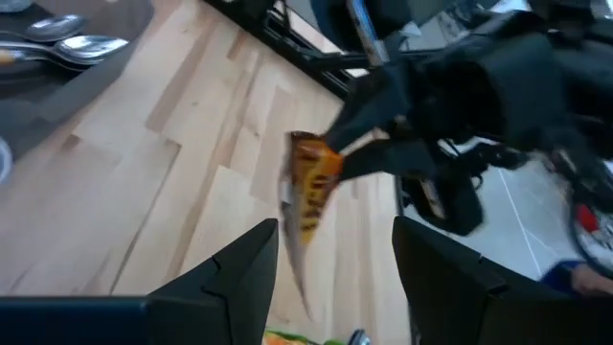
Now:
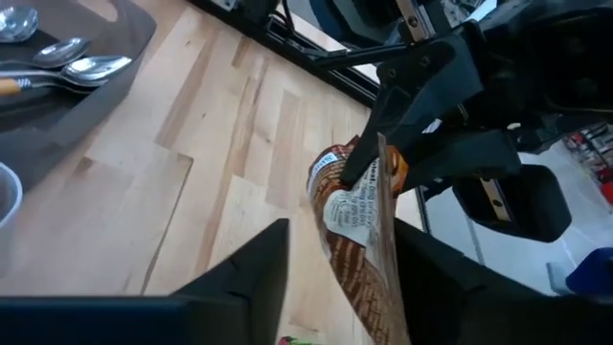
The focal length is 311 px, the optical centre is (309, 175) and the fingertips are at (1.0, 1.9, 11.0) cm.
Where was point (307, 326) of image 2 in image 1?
[280, 315]
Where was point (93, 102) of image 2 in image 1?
[85, 80]
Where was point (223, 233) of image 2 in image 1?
[205, 221]
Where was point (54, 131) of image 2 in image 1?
[42, 106]
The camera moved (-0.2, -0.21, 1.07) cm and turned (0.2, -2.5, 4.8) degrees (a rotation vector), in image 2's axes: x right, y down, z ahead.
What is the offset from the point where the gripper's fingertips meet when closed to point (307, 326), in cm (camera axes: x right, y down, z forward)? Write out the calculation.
Same point in image 1: (280, 315)
Lens distortion: small
Corrected for the turn = (280, 315) rotated by (-0.2, 2.5, -4.8) degrees = (305, 317)
Parallax in y = 317 - 326 = -9 px, too small to triangulate
Estimated depth ~ 30.3 cm
Right of the camera = (x - centre x) * depth / focal length = (307 - 309) * 30.3 / 311 = -0.2 cm
Down from the camera = (y - centre y) * depth / focal length = (326 - 175) * 30.3 / 311 = 14.7 cm
Offset = (right, down, depth) - fingertips = (-0.2, 14.7, 30.3) - (1.0, 1.9, 11.0) = (-1.2, 12.8, 19.3) cm
Would the fingertips close on that exact spot? no
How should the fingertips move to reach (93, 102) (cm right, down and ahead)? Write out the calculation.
Same point in image 1: (85, 80)
Lens distortion: small
Corrected for the turn = (85, 80) rotated by (-0.2, 2.5, -4.8) degrees = (98, 102)
Parallax in x = 98 - 93 = 5 px, too small to triangulate
Estimated depth ~ 25.0 cm
Right of the camera ~ -17.6 cm
Down from the camera ~ -6.0 cm
Offset = (right, down, depth) - fingertips = (-17.6, -6.0, 25.0) - (1.0, 1.9, 11.0) = (-18.6, -7.9, 14.0) cm
Would the fingertips close on that exact spot? no
